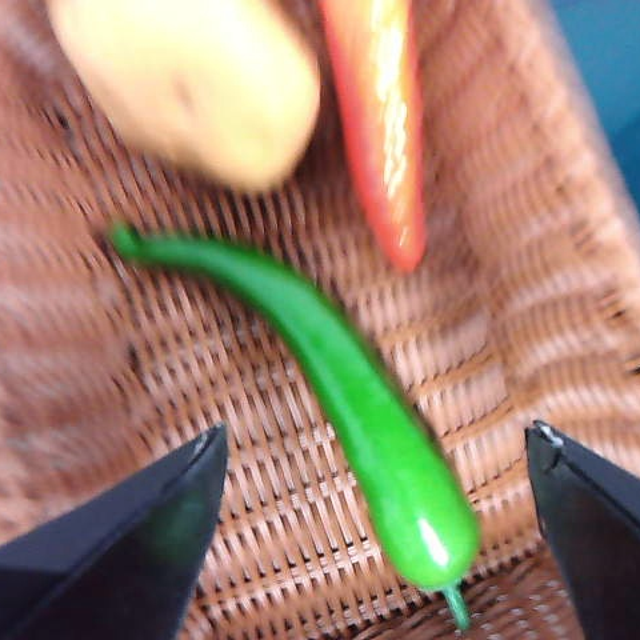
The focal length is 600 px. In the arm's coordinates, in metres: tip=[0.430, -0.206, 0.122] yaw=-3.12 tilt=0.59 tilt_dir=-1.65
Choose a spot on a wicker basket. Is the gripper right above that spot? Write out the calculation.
Wicker basket: pixel (570, 322)
Where the gripper would land: (366, 448)
Offset right in the image ≈ 0.068 m
Offset up in the image ≈ 0.042 m
Image right, in the arm's axes = (cos(yaw), sin(yaw)) = (cos(-3.12), sin(-3.12)) = (-1.000, -0.022)
Image up, in the arm's axes = (-sin(yaw), cos(yaw)) = (0.022, -1.000)
Move = offset right × image right + offset up × image up = 0.068 × (-1.000, -0.022) + 0.042 × (0.022, -1.000) = (-0.067, -0.043) m
Goal = tip + move = (0.430, -0.206) + (-0.067, -0.043) = (0.363, -0.249) m
Length of the move = √((-0.067)² + (-0.043)²) = 0.080 m
Lined up (within 0.02 m)? 0.080 ≥ 0.02, so no
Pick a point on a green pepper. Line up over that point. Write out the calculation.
Green pepper: pixel (344, 375)
Where the gripper would land: (366, 448)
Offset right in the image ≈ -0.007 m
Offset up in the image ≈ 0.024 m
Image right, in the arm's axes = (cos(yaw), sin(yaw)) = (cos(-3.12), sin(-3.12)) = (-1.000, -0.022)
Image up, in the arm's axes = (-sin(yaw), cos(yaw)) = (0.022, -1.000)
Move = offset right × image right + offset up × image up = -0.007 × (-1.000, -0.022) + 0.024 × (0.022, -1.000) = (0.008, -0.024) m
Goal = tip + move = (0.430, -0.206) + (0.008, -0.024) = (0.438, -0.230) m
Length of the move = √(0.008² + (-0.024)²) = 0.025 m
Lined up to begin with (within 0.02 m)? 0.025 ≥ 0.02, so no
